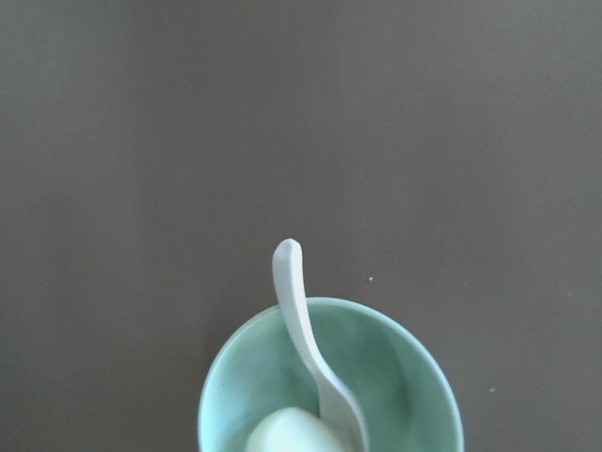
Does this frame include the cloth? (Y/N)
N
Which of the spot at pixel (171, 312) and the spot at pixel (554, 339) is at the greater distance from the camera?
The spot at pixel (171, 312)
How far is the spot at pixel (168, 388) from me, looking through this camera, in mm? Roughly is fine. Don't use digits.
Two hundred ninety-seven millimetres
Give the pixel coordinates of a bowl.
(414, 378)
